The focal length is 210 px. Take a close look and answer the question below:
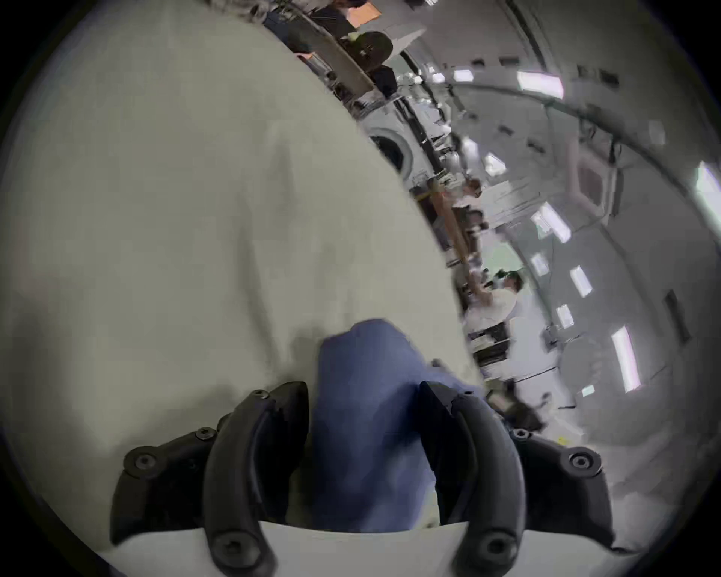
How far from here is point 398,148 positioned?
1161 mm

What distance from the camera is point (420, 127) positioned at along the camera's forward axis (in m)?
1.02

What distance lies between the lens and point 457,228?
166.0 cm

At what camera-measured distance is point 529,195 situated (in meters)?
4.79

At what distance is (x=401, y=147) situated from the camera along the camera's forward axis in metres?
1.15
